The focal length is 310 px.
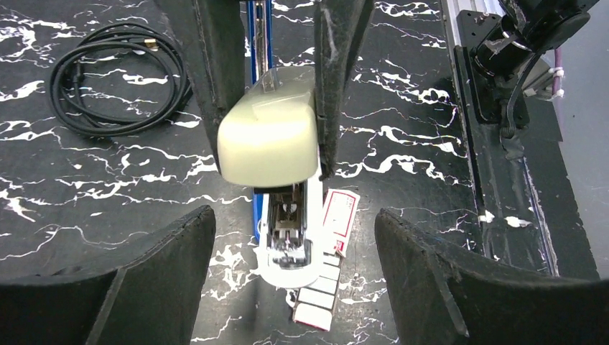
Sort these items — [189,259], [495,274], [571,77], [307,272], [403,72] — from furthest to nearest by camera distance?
1. [571,77]
2. [403,72]
3. [307,272]
4. [189,259]
5. [495,274]

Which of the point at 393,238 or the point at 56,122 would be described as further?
the point at 56,122

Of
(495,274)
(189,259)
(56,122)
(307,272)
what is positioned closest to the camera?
(495,274)

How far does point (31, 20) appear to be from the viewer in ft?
1.283

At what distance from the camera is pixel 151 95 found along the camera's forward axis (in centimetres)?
36.8

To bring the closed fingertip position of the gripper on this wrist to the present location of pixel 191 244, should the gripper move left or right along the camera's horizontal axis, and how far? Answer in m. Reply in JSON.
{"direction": "left", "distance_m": 0.037}

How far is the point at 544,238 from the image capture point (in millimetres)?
352

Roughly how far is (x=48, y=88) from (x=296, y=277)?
36.2 centimetres

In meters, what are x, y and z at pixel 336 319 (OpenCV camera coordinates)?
(0.036, 0.138, 0.297)

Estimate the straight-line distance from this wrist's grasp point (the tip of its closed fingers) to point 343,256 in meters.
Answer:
0.166

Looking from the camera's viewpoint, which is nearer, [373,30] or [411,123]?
[411,123]

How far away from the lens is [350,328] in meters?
0.295

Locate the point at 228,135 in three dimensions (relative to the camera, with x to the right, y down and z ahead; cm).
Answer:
(-1.9, -1.1, 8.3)

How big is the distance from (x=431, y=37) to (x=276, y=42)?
23.0 centimetres

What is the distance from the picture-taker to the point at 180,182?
0.332m

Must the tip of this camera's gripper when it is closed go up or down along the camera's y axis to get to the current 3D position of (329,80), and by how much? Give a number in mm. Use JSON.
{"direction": "up", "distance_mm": 45}

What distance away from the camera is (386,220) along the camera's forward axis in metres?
0.129

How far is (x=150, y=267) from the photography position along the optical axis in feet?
0.275

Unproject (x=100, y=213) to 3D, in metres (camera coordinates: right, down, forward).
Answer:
(-0.201, 0.039, 0.311)

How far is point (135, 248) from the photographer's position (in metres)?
0.093

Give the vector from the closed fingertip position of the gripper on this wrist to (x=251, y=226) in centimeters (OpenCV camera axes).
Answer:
(-4.6, 3.5, 17.3)

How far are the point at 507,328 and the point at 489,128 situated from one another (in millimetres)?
417

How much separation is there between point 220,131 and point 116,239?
279mm

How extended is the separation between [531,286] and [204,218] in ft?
0.365

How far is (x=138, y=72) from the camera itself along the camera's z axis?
379 mm

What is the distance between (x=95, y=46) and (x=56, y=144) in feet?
0.414

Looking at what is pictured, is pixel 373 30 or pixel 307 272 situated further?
pixel 373 30
